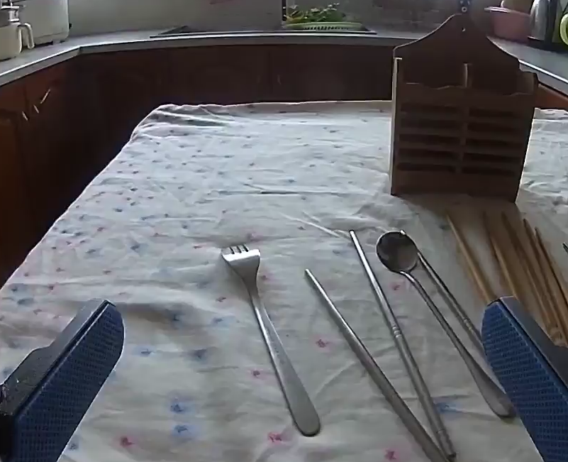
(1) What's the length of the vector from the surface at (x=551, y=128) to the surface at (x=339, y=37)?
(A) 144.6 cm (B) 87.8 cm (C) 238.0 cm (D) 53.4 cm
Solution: (B)
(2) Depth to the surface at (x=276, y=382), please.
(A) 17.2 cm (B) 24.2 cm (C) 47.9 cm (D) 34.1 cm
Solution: (B)
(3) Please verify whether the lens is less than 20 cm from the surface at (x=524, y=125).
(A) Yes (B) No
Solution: (B)
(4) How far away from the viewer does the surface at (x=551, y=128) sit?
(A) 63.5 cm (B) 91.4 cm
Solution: (A)
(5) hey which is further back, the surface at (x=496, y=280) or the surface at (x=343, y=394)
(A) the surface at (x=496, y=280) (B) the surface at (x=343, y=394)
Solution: (A)
